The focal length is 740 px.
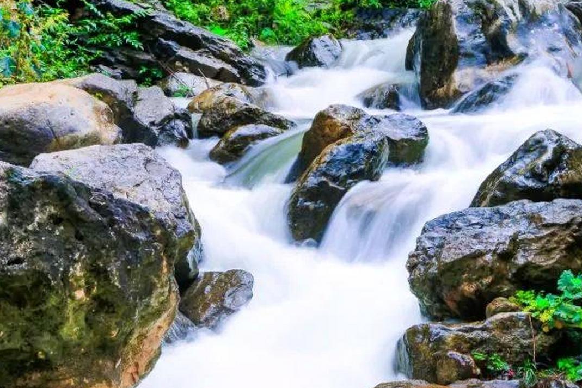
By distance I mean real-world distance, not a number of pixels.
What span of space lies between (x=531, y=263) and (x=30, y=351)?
3.53m

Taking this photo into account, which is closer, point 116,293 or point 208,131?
point 116,293

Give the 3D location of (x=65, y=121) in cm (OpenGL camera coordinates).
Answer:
(-219, 70, -710)

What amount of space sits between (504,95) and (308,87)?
11.8 feet

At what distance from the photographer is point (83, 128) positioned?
719 centimetres

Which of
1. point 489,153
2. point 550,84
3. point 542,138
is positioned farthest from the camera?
point 550,84

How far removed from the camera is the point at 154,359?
4.58m

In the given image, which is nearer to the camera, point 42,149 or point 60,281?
point 60,281

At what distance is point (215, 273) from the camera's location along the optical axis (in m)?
6.80

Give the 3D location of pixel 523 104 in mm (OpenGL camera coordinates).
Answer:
(3204, 1239, -10216)

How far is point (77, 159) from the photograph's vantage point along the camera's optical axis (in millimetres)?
5844

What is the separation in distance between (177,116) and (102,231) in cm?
615

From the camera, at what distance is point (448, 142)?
8.92 meters

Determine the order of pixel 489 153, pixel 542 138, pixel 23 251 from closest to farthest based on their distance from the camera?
pixel 23 251 → pixel 542 138 → pixel 489 153

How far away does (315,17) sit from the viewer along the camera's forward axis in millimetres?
15431

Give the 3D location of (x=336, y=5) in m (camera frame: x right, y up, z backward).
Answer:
(0.97, 4.03, -15.79)

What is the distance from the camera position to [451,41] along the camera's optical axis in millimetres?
11109

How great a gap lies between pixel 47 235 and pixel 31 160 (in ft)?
10.1

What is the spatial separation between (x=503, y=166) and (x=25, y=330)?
4.57 metres

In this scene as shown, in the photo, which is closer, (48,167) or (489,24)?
(48,167)

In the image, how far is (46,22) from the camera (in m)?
10.2

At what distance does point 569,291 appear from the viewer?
528 centimetres

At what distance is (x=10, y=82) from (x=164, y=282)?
563 centimetres
